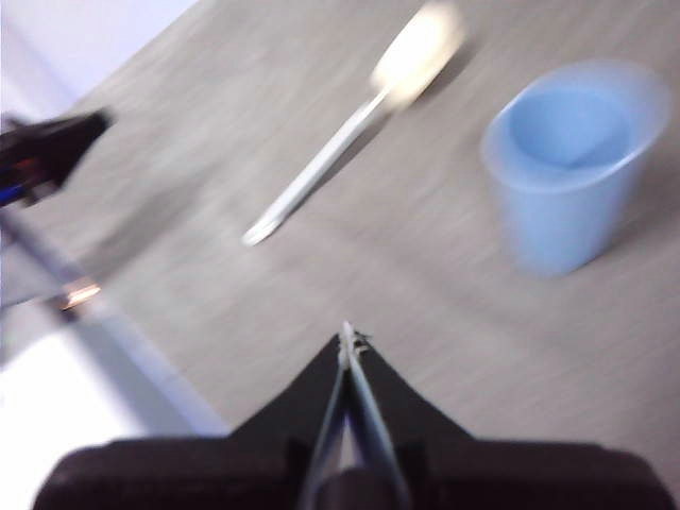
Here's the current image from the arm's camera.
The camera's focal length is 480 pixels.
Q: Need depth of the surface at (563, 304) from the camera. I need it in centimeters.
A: Roughly 33.1 cm.
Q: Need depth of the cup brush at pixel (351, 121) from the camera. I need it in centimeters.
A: Roughly 47.5 cm.
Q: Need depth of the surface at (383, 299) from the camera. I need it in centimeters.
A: Roughly 37.8 cm.
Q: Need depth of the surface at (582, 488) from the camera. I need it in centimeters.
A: Roughly 5.4 cm.
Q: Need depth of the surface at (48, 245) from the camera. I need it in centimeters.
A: Roughly 55.9 cm.
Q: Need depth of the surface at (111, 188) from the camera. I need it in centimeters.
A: Roughly 58.6 cm.
